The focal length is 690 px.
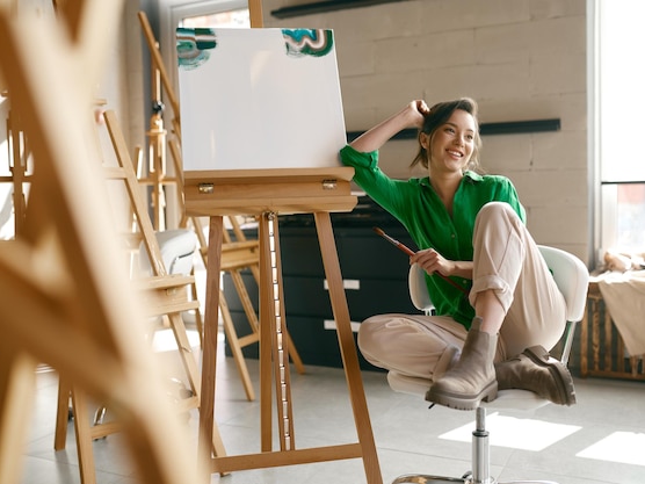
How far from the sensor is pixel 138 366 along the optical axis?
0.26 metres

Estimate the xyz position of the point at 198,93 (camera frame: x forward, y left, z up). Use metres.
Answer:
(2.03, 0.36, 0.43)

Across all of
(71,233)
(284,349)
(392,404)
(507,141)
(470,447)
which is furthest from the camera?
(507,141)

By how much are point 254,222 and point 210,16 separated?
162cm

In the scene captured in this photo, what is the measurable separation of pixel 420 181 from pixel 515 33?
5.53 feet

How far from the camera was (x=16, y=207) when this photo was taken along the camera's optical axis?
2.55 meters

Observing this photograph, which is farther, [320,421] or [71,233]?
[320,421]

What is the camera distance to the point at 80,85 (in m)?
0.30

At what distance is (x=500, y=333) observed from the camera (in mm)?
1898

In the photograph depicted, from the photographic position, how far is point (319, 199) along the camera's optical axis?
6.38 feet

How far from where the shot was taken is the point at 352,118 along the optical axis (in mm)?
3919

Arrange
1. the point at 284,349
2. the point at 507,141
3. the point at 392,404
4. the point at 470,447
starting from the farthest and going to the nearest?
1. the point at 507,141
2. the point at 392,404
3. the point at 470,447
4. the point at 284,349

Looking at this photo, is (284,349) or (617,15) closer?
(284,349)

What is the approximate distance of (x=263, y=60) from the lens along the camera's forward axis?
6.82ft

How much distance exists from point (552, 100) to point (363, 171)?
175 centimetres

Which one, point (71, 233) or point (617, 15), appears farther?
point (617, 15)

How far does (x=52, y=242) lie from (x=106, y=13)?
0.12 meters

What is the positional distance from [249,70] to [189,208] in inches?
18.9

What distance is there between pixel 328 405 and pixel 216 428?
76 centimetres

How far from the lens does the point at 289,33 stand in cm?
209

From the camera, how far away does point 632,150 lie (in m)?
3.45

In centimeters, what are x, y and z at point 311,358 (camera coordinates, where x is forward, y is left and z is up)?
(359, 6, -60)

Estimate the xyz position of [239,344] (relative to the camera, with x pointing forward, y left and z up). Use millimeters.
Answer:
(3180, 380, -467)
